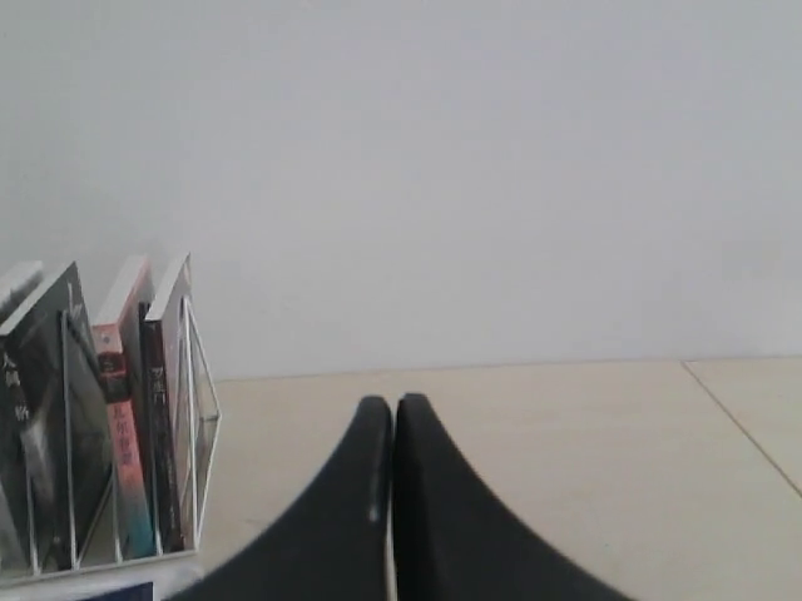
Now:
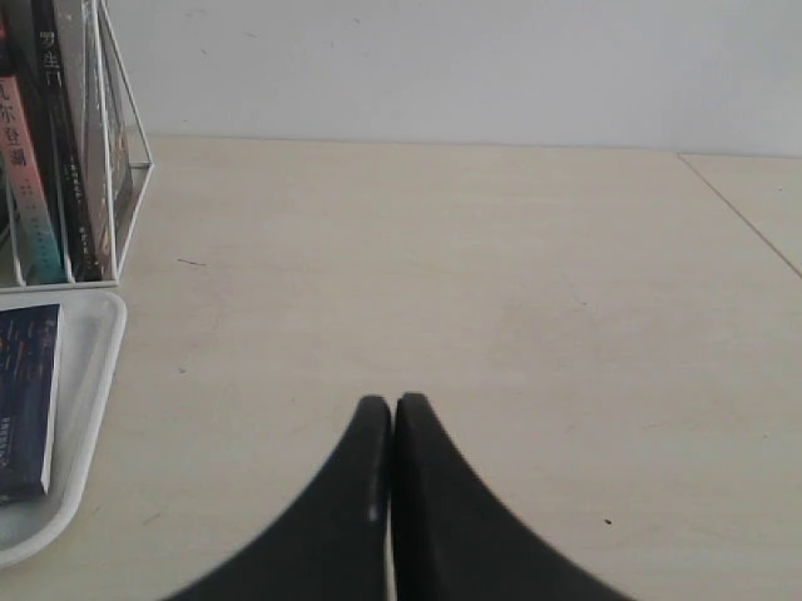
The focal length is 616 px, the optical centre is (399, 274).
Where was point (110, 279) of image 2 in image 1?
[192, 548]
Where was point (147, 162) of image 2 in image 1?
[216, 413]
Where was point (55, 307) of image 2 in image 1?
[150, 585]
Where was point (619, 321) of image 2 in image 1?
[639, 562]
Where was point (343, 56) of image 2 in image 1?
[378, 307]
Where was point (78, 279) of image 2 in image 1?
[165, 551]
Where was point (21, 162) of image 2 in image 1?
[129, 462]
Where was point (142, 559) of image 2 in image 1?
out of view
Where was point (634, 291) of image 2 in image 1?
[651, 525]
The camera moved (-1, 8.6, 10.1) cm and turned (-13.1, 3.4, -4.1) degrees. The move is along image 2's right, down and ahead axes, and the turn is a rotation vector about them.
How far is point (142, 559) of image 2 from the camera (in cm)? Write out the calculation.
Same point in image 1: out of view, so can't triangulate
Depth ≈ 27.5 cm
